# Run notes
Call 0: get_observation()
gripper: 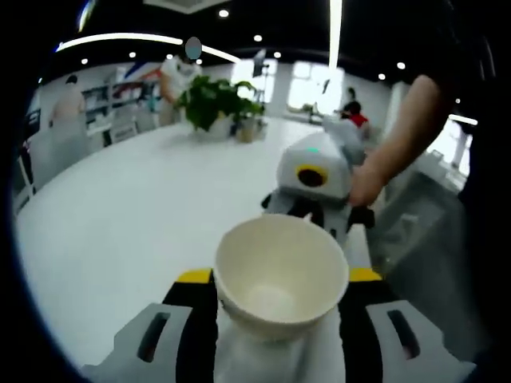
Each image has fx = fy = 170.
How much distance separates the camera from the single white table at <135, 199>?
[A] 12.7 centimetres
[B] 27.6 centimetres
B
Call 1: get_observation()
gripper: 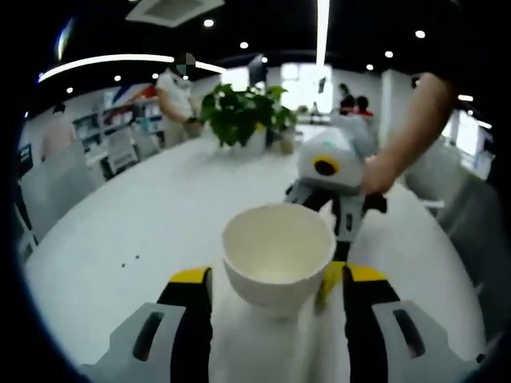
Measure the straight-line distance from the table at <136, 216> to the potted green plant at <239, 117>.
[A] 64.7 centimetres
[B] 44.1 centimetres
B
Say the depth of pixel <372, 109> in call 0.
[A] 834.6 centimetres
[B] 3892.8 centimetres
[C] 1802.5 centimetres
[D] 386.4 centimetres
D
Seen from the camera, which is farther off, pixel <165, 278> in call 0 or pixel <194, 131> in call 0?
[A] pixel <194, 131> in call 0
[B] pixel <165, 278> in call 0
A
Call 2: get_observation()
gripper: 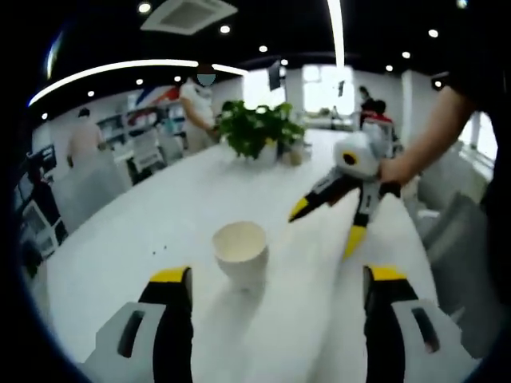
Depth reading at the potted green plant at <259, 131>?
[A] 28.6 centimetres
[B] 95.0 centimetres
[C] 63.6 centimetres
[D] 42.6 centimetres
C
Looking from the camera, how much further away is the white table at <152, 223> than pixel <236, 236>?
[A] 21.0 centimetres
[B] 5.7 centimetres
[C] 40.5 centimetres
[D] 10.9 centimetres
A
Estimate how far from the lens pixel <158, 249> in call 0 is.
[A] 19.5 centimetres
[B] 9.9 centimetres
A
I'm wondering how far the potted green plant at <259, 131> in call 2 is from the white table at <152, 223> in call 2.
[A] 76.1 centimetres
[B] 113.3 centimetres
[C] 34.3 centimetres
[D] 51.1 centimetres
D
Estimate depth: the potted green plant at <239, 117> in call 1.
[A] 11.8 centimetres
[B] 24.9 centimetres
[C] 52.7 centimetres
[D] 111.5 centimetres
C
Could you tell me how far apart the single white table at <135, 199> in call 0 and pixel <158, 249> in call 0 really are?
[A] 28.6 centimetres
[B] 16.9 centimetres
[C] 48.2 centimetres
B
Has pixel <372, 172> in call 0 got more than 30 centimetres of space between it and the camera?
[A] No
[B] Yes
A
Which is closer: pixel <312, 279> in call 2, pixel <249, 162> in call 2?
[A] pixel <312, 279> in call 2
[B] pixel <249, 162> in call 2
A
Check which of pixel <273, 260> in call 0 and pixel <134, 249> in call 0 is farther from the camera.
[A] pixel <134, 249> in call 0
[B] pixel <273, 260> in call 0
A
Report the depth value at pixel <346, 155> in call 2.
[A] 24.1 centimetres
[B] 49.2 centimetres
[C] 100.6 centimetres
A
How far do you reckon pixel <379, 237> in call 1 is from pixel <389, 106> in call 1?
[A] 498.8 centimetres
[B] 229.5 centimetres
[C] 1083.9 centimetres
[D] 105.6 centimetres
A
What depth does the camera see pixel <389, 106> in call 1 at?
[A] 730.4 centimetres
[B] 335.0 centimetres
B
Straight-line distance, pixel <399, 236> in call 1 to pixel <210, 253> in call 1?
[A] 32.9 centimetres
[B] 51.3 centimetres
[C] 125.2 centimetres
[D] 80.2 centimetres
A
